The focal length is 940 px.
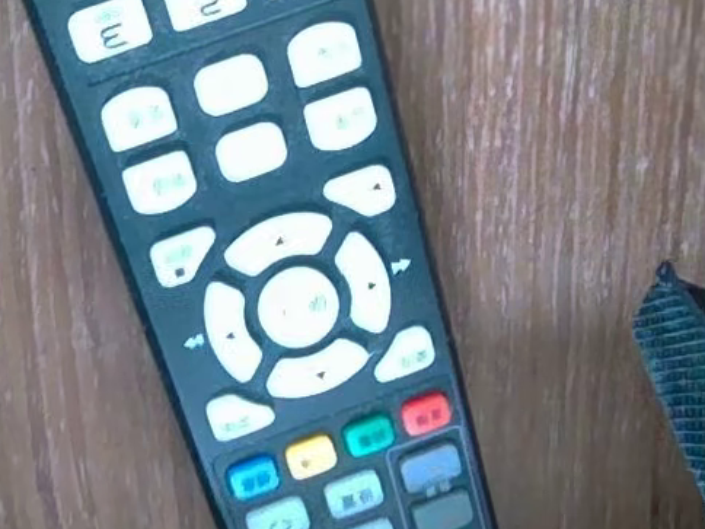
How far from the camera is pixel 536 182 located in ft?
0.596

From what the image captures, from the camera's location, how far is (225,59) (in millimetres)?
140

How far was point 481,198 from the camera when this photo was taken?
7.07 inches

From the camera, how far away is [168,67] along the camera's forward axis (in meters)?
0.138

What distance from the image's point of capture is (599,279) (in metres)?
0.190

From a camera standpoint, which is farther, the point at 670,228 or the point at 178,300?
the point at 670,228

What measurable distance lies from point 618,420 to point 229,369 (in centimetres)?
8.7

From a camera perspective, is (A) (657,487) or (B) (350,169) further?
(A) (657,487)

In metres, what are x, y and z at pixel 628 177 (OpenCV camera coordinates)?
(0.050, -0.016, 0.186)

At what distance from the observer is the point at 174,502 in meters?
0.176

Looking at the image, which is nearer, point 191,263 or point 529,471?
point 191,263

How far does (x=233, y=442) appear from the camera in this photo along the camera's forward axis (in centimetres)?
15.8

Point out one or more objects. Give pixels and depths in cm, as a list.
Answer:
- black remote control [261,158]: 14.6 cm

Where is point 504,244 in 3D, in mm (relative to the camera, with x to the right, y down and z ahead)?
(27, -3, 183)

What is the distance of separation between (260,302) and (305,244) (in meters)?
0.012

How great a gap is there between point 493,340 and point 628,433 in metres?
0.037

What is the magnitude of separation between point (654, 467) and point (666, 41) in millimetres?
85

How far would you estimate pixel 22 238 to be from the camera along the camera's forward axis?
15.7cm
